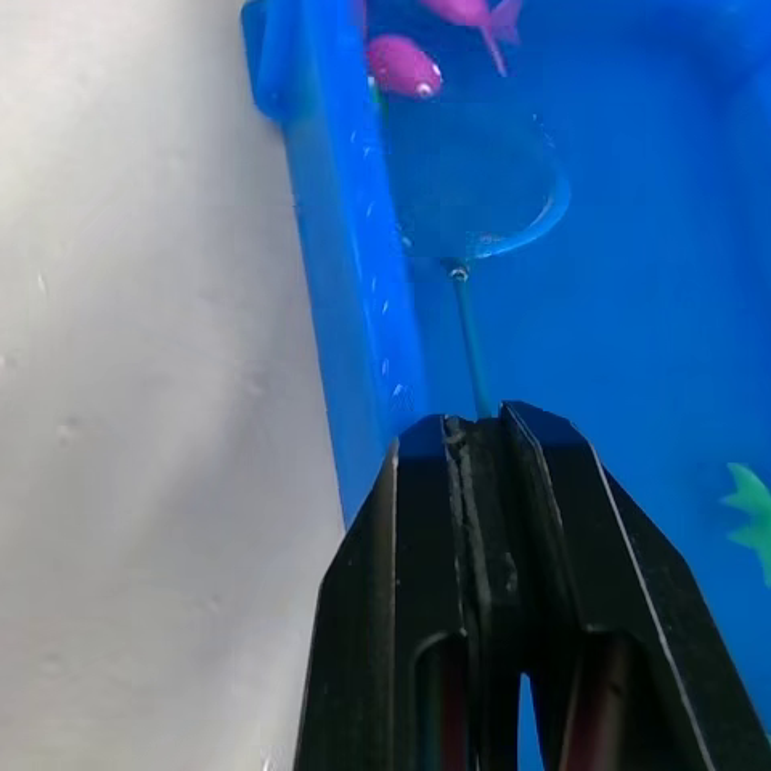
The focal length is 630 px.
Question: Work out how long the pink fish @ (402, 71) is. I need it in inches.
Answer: Maybe 0.9 in.

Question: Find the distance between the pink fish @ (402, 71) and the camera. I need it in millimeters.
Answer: Roughly 181 mm from the viewpoint.

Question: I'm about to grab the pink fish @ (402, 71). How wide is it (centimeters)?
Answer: 1.6 cm

